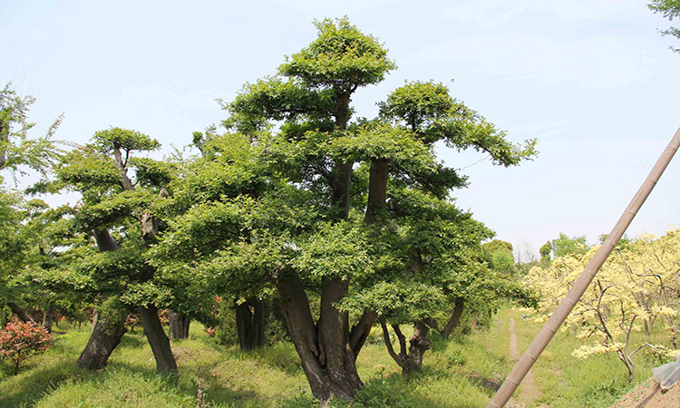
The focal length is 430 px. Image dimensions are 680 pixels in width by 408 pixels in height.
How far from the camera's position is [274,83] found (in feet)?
34.9

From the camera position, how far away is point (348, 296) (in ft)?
32.5

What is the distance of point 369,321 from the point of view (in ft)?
38.0

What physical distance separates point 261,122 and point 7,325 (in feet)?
39.5

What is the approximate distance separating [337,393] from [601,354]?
11938mm

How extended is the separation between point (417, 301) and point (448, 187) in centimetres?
353

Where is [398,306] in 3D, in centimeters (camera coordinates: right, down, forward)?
(129, 227, 944)

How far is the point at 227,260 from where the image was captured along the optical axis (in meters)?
9.25

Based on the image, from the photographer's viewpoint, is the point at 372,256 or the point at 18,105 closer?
the point at 372,256

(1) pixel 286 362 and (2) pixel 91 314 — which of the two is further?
(2) pixel 91 314

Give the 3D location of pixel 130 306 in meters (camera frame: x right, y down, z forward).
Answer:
(-6.27, 3.05, 12.77)

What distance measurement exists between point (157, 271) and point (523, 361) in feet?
35.0

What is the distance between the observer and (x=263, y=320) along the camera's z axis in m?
20.5

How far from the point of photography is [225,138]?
1606 centimetres

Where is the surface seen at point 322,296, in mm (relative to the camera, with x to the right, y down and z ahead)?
(-466, 2428, 11273)

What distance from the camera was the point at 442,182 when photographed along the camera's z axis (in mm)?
11320

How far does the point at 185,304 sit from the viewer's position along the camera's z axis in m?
12.4

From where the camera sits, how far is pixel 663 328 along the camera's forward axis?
2095 cm

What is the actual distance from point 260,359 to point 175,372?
4946mm

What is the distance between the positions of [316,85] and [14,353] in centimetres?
1434

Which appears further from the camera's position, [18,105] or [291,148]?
[18,105]

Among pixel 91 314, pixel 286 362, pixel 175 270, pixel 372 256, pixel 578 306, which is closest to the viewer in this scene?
pixel 372 256

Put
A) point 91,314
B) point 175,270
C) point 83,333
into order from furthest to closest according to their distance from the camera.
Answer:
point 91,314, point 83,333, point 175,270
